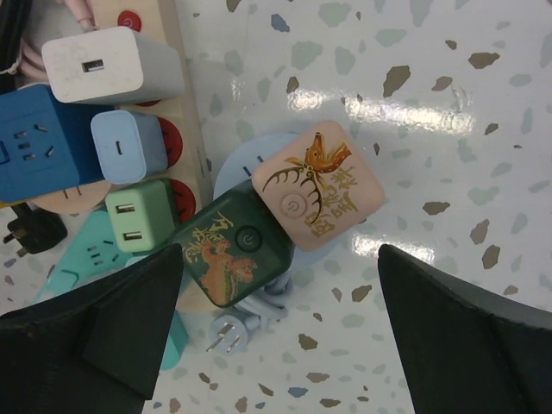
1. how far is it the pink cube seen at (319, 185) to the cream-beige socket strip seen at (188, 112)
(Unit: cm) Leave out the unit.
12.6
2. What's the distance from my viewpoint to the dark green cube seen at (228, 250)? (Unit: cm) Leave out the unit.
19.1
3. Depth-wise, which is further back, the light blue plug seen at (129, 146) or point (204, 141)?
point (204, 141)
4. How far away does the pink cube seen at (319, 185) sit from the point where this was shot? (Unit: cm) Leave out the unit.
17.9
5. Need to know the nearer one: the cream-beige socket strip seen at (188, 112) or the white plug seen at (112, 65).
white plug
